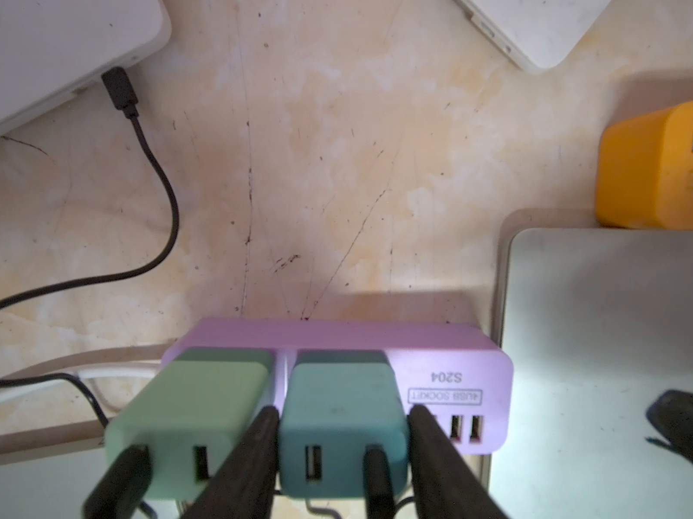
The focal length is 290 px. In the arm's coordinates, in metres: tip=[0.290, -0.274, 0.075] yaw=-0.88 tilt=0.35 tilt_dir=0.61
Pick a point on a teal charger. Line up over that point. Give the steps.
Teal charger: pixel (340, 414)
Going straight down, the gripper lands at: (340, 421)
Offset right in the image ≈ -0.001 m
Offset up in the image ≈ 0.007 m
Image right, in the arm's axes = (cos(yaw), sin(yaw)) = (cos(-0.88), sin(-0.88)) = (0.637, -0.771)
Image up, in the arm's axes = (-sin(yaw), cos(yaw)) = (0.771, 0.637)
Move = offset right × image right + offset up × image up = -0.001 × (0.637, -0.771) + 0.007 × (0.771, 0.637) = (0.005, 0.005) m
New position = tip + move = (0.290, -0.274) + (0.005, 0.005) = (0.295, -0.269) m
Length of the move = √(0.005² + 0.005²) = 0.007 m
Lined up already (within 0.02 m)? 0.007 < 0.02, so yes
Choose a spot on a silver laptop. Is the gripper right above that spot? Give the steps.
Silver laptop: pixel (619, 337)
Going straight down, the gripper lands at: (340, 421)
Offset right in the image ≈ 0.142 m
Offset up in the image ≈ 0.006 m
Image right, in the arm's axes = (cos(yaw), sin(yaw)) = (cos(-0.88), sin(-0.88)) = (0.637, -0.771)
Image up, in the arm's axes = (-sin(yaw), cos(yaw)) = (0.771, 0.637)
Move = offset right × image right + offset up × image up = 0.142 × (0.637, -0.771) + 0.006 × (0.771, 0.637) = (0.095, -0.106) m
New position = tip + move = (0.290, -0.274) + (0.095, -0.106) = (0.385, -0.380) m
Length of the move = √(0.095² + (-0.106)²) = 0.142 m
Lined up (within 0.02 m)? 0.142 ≥ 0.02, so no
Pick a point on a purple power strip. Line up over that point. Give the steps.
Purple power strip: pixel (453, 359)
Going straight down, the gripper lands at: (340, 421)
Offset right in the image ≈ 0.051 m
Offset up in the image ≈ 0.003 m
Image right, in the arm's axes = (cos(yaw), sin(yaw)) = (cos(-0.88), sin(-0.88)) = (0.637, -0.771)
Image up, in the arm's axes = (-sin(yaw), cos(yaw)) = (0.771, 0.637)
Move = offset right × image right + offset up × image up = 0.051 × (0.637, -0.771) + 0.003 × (0.771, 0.637) = (0.035, -0.037) m
New position = tip + move = (0.290, -0.274) + (0.035, -0.037) = (0.325, -0.311) m
Length of the move = √(0.035² + (-0.037)²) = 0.051 m
Lined up already (within 0.02 m)? 0.051 ≥ 0.02, so no
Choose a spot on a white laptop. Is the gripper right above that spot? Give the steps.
White laptop: pixel (11, 68)
Going straight down, the gripper lands at: (340, 421)
Offset right in the image ≈ -0.142 m
Offset up in the image ≈ 0.124 m
Image right, in the arm's axes = (cos(yaw), sin(yaw)) = (cos(-0.88), sin(-0.88)) = (0.637, -0.771)
Image up, in the arm's axes = (-sin(yaw), cos(yaw)) = (0.771, 0.637)
Move = offset right × image right + offset up × image up = -0.142 × (0.637, -0.771) + 0.124 × (0.771, 0.637) = (0.005, 0.188) m
New position = tip + move = (0.290, -0.274) + (0.005, 0.188) = (0.295, -0.086) m
Length of the move = √(0.005² + 0.188²) = 0.188 m
Lined up (within 0.02 m)? 0.188 ≥ 0.02, so no
